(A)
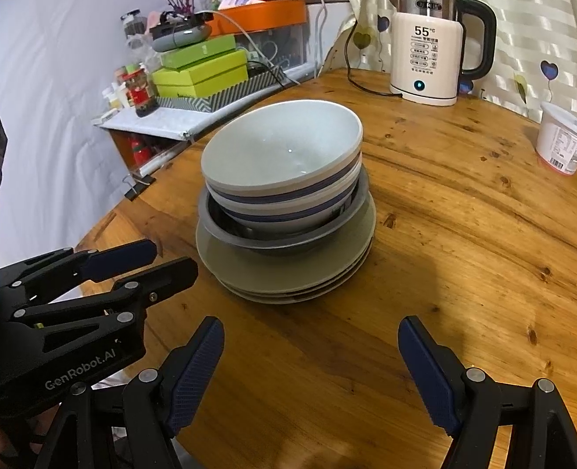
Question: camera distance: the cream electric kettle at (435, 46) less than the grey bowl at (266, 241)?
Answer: no

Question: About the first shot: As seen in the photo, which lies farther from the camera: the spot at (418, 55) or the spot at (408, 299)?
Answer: spot at (418, 55)

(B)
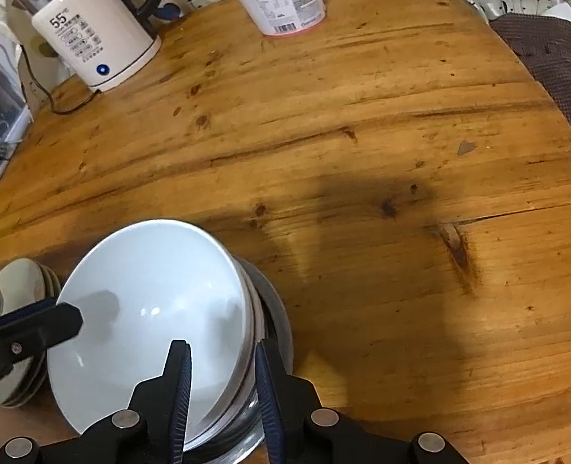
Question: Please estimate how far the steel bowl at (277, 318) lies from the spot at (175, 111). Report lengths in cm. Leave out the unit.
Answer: 28.3

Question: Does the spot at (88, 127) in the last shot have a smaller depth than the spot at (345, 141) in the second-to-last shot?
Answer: no

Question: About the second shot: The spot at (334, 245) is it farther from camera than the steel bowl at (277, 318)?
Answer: yes

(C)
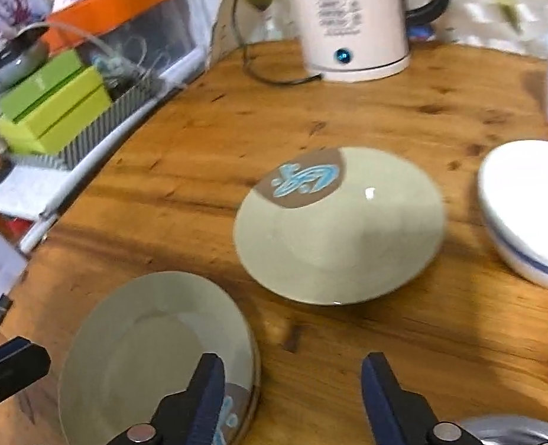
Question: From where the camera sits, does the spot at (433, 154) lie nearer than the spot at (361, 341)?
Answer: no

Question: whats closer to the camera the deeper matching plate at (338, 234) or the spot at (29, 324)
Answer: deeper matching plate at (338, 234)

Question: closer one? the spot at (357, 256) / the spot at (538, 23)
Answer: spot at (357, 256)

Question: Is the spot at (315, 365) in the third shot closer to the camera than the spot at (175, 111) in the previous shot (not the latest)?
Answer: yes

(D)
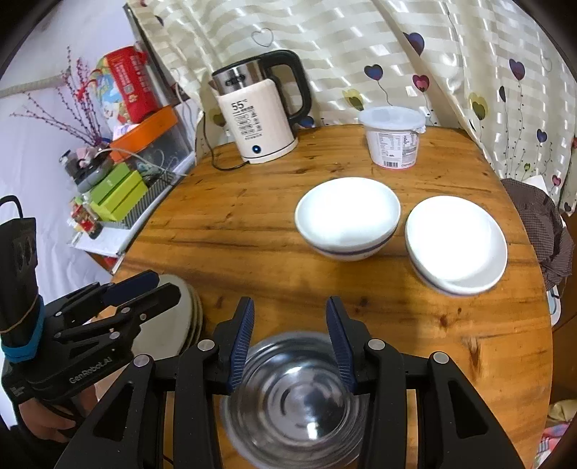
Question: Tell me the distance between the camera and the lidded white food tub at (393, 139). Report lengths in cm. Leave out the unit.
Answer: 28.5

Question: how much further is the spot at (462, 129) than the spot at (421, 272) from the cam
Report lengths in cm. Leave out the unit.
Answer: 21.8

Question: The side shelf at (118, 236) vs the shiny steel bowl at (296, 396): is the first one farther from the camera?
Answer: yes

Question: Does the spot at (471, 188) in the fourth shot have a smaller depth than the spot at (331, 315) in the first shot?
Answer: no

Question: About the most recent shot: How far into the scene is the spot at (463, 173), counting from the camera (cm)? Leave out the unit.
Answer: 28.5

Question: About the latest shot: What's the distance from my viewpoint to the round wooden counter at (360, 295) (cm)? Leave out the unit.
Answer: 22.0

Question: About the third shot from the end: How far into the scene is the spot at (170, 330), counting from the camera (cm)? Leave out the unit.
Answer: 16.3

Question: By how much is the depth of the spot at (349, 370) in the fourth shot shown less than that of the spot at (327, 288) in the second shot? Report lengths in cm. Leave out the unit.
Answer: 13.6

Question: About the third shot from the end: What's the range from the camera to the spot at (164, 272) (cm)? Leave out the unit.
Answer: 16.3

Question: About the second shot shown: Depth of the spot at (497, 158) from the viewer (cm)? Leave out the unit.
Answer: 21.2

